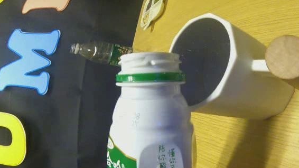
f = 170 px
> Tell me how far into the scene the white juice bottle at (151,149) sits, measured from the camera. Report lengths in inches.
3in
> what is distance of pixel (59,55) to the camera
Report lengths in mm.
718mm
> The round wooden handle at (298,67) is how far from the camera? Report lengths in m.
0.04m
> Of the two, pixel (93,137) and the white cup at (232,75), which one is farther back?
pixel (93,137)
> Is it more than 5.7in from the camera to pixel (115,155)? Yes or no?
no
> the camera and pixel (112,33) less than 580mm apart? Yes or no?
no
